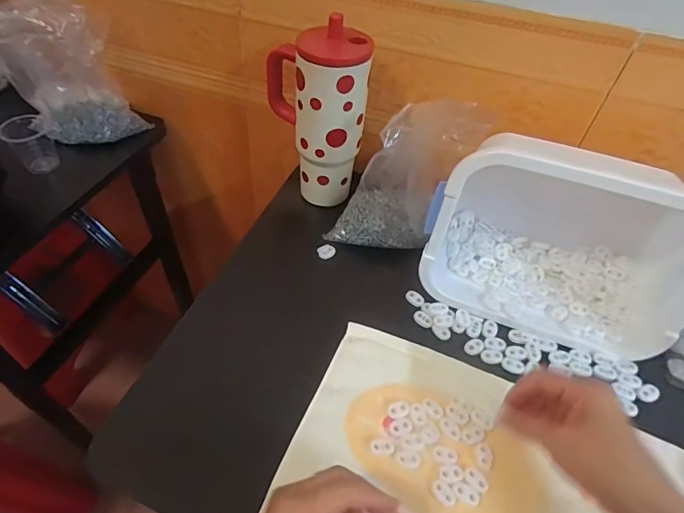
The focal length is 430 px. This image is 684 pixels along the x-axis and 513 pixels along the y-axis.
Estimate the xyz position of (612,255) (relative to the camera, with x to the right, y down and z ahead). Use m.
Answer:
(0.321, -0.002, 0.537)

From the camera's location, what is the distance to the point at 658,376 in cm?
48.0

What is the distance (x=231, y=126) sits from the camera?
73.7cm

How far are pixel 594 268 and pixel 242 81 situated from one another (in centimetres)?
55.0

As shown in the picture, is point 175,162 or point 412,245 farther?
point 175,162

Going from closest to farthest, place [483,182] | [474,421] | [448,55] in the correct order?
[474,421]
[448,55]
[483,182]

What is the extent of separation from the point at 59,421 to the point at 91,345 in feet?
1.386

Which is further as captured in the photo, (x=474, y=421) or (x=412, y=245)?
(x=412, y=245)

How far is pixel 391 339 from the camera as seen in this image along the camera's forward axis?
480 mm

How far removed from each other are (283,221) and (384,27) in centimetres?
27.3

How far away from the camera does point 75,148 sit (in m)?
0.689

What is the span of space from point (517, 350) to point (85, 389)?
3.859 ft

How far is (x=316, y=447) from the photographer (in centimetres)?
38.9

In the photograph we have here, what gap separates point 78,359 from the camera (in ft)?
3.727

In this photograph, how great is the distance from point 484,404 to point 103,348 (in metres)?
1.106

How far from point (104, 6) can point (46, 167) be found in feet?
0.869

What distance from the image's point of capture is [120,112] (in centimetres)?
69.7

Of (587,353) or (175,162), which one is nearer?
(587,353)

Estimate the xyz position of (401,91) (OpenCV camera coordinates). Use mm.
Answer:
(74, -210, 554)

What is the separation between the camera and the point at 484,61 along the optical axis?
51.2 cm

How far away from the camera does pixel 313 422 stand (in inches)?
15.96

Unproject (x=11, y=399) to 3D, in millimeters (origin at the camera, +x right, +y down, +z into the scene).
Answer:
(-1102, 475, 1381)

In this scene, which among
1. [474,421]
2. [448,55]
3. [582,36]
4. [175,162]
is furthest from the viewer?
[175,162]
